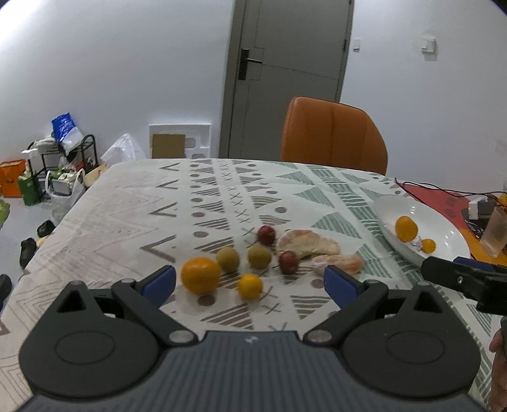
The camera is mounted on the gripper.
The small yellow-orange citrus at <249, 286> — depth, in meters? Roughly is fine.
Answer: 0.22 m.
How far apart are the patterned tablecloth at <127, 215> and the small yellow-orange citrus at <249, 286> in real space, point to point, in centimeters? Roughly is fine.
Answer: 21 cm.
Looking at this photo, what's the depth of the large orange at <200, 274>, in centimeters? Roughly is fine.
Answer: 21 cm.
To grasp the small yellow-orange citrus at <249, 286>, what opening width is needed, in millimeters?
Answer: 26 mm.
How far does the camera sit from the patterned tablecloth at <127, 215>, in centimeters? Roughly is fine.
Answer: 31 cm.
